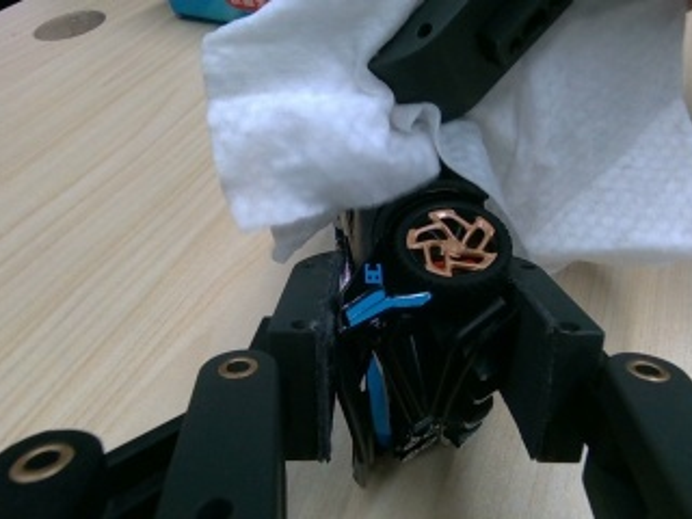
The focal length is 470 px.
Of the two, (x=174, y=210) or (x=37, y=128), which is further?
(x=37, y=128)

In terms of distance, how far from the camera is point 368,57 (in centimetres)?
8.5

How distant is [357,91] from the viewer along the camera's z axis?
0.279ft

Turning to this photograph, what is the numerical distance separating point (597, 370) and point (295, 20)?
0.249 ft

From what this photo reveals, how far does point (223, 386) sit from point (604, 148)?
10.5cm

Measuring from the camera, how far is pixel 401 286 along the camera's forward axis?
0.07 m

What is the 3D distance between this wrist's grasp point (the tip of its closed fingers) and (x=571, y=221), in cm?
4.5

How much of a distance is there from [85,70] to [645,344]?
1.085 ft

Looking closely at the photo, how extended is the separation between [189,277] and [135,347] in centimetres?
3.0

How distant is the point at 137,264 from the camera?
182 mm

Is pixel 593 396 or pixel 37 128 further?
pixel 37 128

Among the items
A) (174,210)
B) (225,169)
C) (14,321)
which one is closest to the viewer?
(225,169)

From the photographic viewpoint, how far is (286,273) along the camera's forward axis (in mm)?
169

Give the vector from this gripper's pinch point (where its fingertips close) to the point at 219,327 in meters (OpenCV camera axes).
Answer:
(-0.058, 0.016, 0.046)

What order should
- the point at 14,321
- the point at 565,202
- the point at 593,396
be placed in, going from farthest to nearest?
1. the point at 14,321
2. the point at 565,202
3. the point at 593,396

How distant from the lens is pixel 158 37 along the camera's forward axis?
31.5 centimetres

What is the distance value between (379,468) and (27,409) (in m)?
0.11

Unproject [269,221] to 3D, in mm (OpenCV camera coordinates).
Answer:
(-15, -7, 93)

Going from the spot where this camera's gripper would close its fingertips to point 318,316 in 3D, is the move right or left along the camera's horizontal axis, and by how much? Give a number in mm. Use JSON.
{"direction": "left", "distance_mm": 20}

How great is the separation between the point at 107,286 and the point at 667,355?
0.19m

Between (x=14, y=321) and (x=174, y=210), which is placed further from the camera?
(x=174, y=210)

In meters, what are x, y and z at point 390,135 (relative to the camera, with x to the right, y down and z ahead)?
(0.008, -0.023, 0.086)

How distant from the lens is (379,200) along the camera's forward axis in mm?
83

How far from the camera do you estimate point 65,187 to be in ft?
0.72

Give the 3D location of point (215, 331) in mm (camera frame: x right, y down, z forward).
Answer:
(-43, 24, 157)

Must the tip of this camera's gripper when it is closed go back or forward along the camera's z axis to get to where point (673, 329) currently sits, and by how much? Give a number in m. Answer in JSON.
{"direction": "forward", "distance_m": 0.025}

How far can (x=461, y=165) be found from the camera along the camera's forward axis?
0.288ft
